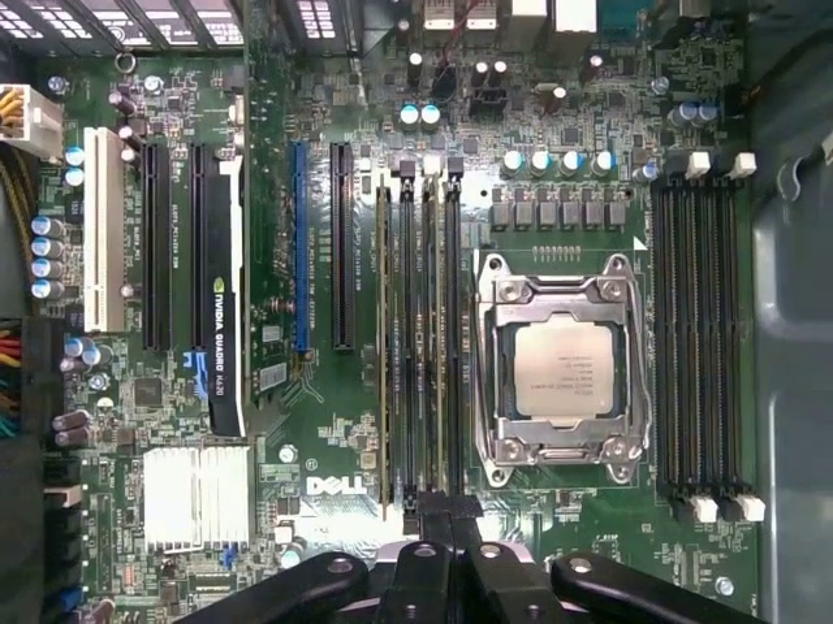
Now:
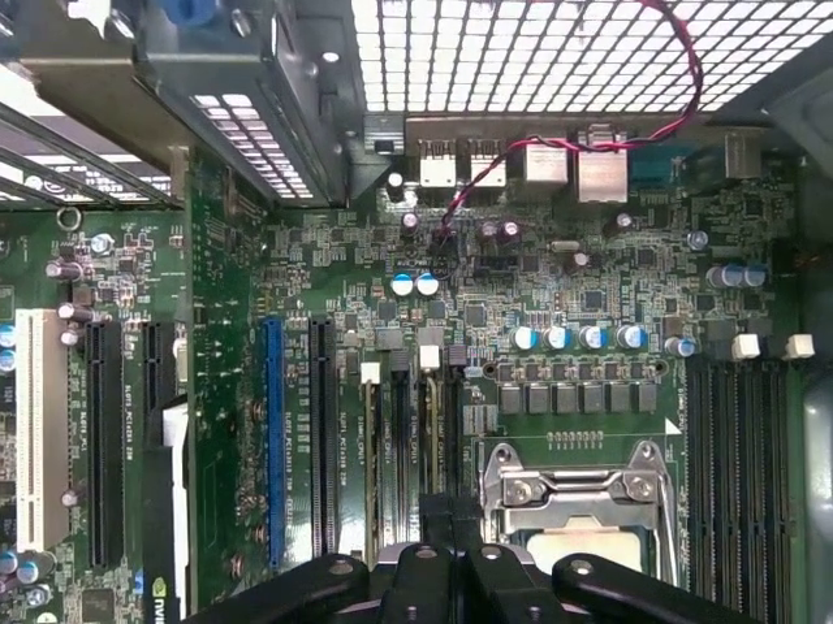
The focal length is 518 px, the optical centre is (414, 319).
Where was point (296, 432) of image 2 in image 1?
[318, 244]
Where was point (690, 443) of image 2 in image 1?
[655, 257]
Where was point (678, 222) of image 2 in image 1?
[644, 71]
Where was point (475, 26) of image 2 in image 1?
out of view
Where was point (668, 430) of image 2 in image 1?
[636, 247]
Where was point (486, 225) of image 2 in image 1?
[479, 63]
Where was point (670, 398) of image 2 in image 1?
[638, 220]
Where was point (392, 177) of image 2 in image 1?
[401, 23]
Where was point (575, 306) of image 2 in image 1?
[556, 140]
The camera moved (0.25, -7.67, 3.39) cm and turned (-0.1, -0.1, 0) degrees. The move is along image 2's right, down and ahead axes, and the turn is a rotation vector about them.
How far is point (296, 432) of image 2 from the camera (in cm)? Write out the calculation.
Match in image 1: (318, 244)
Lens distortion: small
Corrected for the turn = (318, 244) rotated by (0.1, 0.1, 0) degrees = (319, 243)
Shift in y = 243 - 432 = -189 px
Pixels from centre = 243 - 319 = -76 px
Depth = (focal length * move down - pixels from centre * move ahead) / shift = (518 * (-7.67) - (-76) * 3.39) / (-189) = (-3973.06 - (-257.64)) / (-189) = -3715.42 / (-189) = 19.7 cm
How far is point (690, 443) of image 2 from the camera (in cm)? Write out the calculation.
Match in image 1: (655, 257)
Lens distortion: small
Corrected for the turn = (655, 257) rotated by (0.1, 0.1, 0) degrees = (656, 256)
Shift in y = 256 - 443 = -187 px
Pixels from centre = 256 - 319 = -63 px
Depth = (focal length * move down - pixels from centre * move ahead) / shift = (518 * (-7.67) - (-63) * 3.39) / (-187) = (-3973.06 - (-213.57)) / (-187) = -3759.49 / (-187) = 20.1 cm
